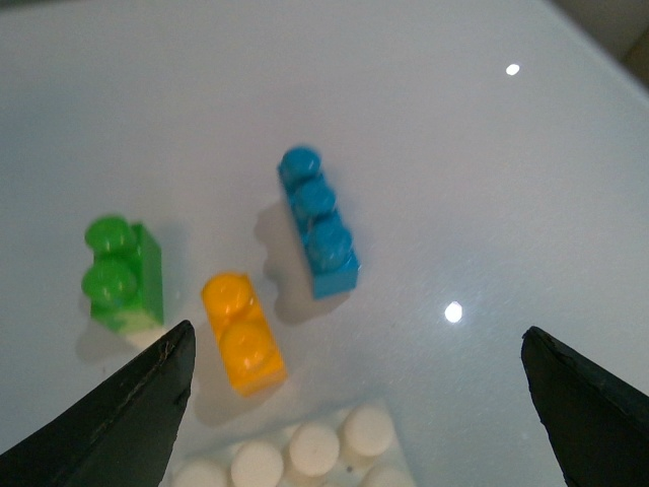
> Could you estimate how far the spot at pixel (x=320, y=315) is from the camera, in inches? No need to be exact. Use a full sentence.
The estimated depth of the spot at pixel (x=320, y=315) from the camera is 11 inches.
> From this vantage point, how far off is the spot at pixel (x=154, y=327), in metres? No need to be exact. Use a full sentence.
Along the camera's viewing axis, the spot at pixel (x=154, y=327) is 0.27 metres out.
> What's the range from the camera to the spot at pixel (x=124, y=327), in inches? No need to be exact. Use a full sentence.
The distance between the lens and the spot at pixel (x=124, y=327) is 10 inches.
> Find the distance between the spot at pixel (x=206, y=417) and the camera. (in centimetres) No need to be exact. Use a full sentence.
From the lens, the spot at pixel (x=206, y=417) is about 25 centimetres away.
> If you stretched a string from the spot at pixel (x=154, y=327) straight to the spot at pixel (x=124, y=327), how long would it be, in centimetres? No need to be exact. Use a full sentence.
A straight line from the spot at pixel (x=154, y=327) to the spot at pixel (x=124, y=327) would be 2 centimetres long.
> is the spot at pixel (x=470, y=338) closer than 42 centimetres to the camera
Yes
